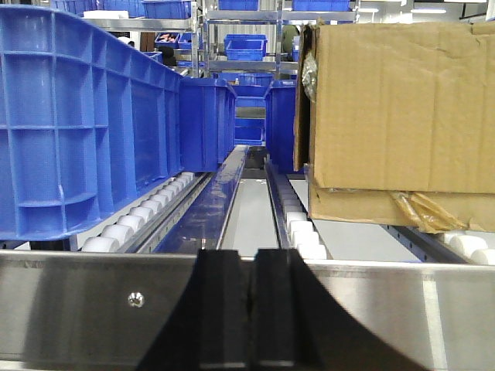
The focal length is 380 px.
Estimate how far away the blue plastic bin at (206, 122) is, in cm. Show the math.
True size ~ 17.0 cm
Edges: (205, 170), (208, 78)
Apparent size = sqrt((208 - 205)**2 + (170 - 78)**2) = 92 px
Distance = focal length * true size / apparent size = 380 * 17.0 / 92 = 70.2 cm
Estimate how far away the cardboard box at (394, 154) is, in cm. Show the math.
True size ~ 19.1 cm
Edges: (394, 25), (394, 224)
Apparent size = 224 - 25 = 199 px
Distance = focal length * true size / apparent size = 380 * 19.1 / 199 = 36.5 cm
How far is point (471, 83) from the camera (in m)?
0.36
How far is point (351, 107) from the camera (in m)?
0.37
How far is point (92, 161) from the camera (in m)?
0.32
